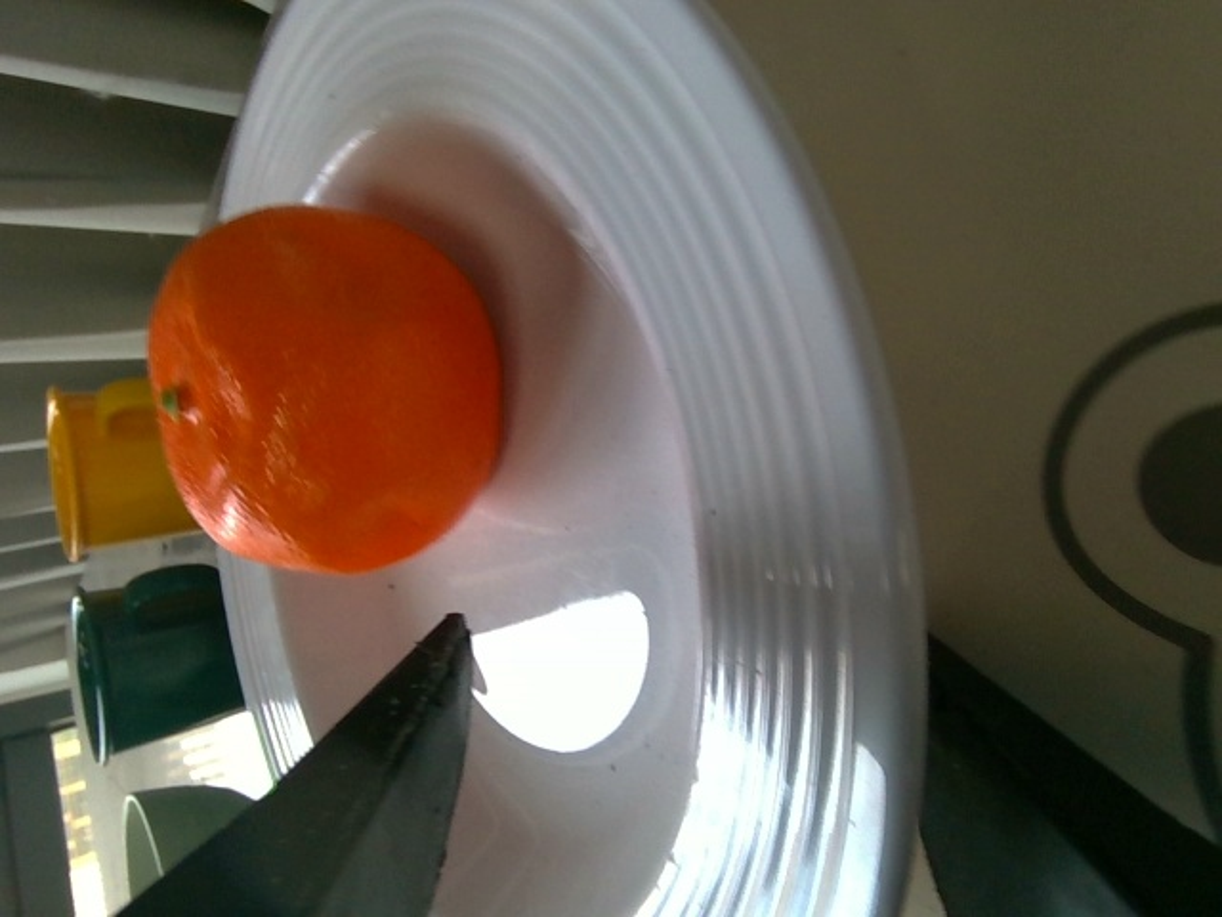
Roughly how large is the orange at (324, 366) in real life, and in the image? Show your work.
Actual size ≈ 6.6 cm
Opposite edges: (324, 209), (324, 570)
Size in pixels = 570 − 209 = 361 px
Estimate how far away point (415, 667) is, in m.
0.09
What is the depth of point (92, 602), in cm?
30.5
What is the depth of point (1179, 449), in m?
0.08
